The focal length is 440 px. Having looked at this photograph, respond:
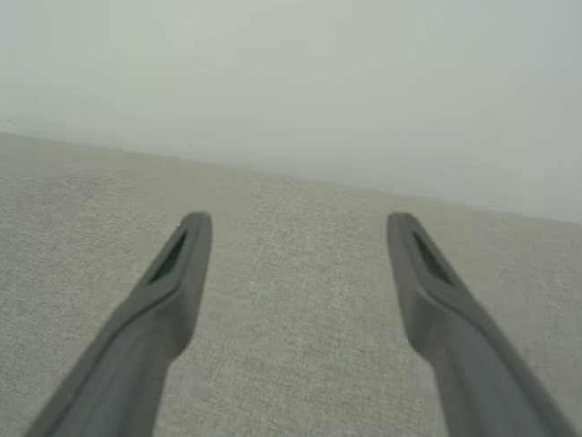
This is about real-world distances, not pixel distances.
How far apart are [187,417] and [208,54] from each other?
0.507 metres

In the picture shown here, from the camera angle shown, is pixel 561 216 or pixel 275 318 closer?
pixel 275 318

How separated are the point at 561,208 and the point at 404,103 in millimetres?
255

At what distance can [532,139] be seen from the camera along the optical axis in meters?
0.544

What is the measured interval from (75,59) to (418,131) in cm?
53.9

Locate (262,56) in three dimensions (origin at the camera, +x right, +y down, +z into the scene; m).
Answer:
(-0.039, -0.222, 0.586)

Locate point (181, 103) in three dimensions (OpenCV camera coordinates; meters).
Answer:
(-0.168, -0.176, 0.661)

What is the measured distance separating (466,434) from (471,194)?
58.8 centimetres

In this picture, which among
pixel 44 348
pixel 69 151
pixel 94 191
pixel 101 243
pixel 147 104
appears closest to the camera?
pixel 44 348

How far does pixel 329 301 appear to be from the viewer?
0.304m

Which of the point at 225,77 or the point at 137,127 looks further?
the point at 137,127

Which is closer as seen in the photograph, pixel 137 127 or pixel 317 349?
pixel 317 349

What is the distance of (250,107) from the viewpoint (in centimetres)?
63.1

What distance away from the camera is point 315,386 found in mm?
250

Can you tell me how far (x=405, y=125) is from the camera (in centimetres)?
58.1

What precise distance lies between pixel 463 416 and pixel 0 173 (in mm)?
517

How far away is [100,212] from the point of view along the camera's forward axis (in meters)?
0.388

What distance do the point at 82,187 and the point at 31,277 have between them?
0.137m

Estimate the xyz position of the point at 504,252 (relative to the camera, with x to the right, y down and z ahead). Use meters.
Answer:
(0.179, 0.028, 0.364)

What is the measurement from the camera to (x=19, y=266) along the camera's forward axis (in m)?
0.325

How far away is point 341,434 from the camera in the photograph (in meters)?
0.228

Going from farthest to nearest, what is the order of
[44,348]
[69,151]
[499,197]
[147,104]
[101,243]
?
[147,104] → [499,197] → [69,151] → [101,243] → [44,348]

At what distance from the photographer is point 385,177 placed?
629mm
